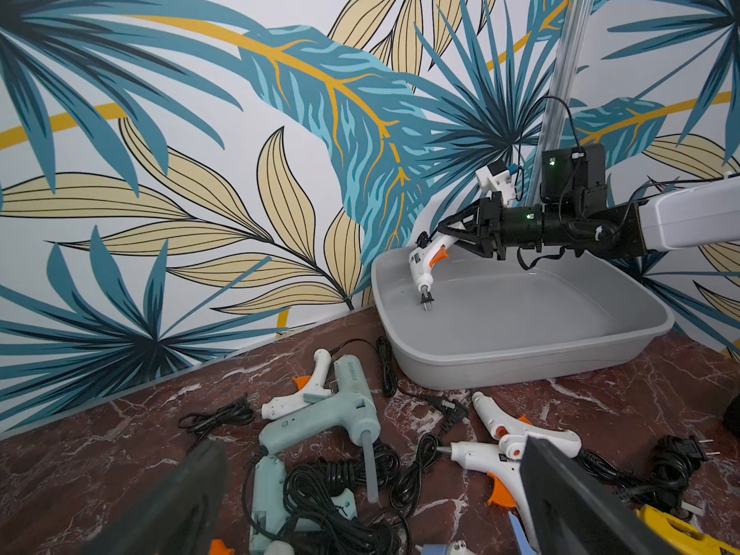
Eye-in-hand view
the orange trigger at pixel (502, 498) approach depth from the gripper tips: 0.147m
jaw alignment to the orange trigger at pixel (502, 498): right 0.146m and down 0.284m
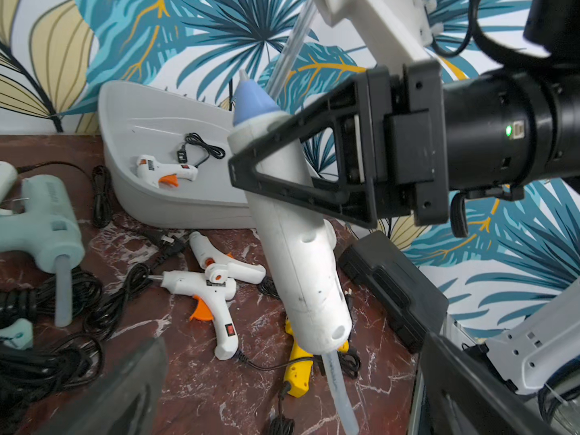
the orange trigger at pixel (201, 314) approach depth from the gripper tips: 0.192m
